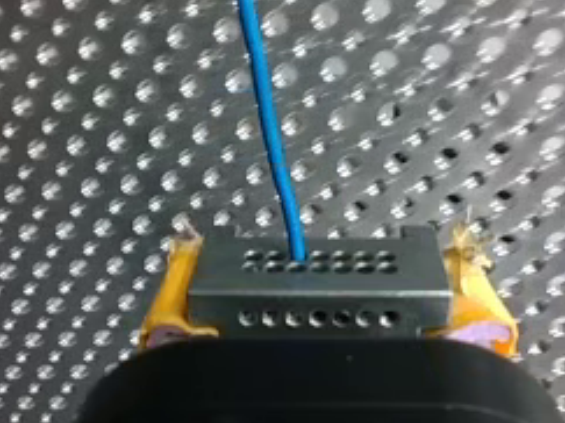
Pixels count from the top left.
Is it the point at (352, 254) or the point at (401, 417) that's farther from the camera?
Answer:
point at (352, 254)
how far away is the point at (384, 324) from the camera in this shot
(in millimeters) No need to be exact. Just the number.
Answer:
110
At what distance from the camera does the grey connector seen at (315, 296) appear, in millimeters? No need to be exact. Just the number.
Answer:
109
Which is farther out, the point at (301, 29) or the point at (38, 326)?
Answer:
point at (38, 326)
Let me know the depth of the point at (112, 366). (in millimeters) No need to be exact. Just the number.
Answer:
362
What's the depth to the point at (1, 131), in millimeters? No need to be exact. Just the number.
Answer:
328
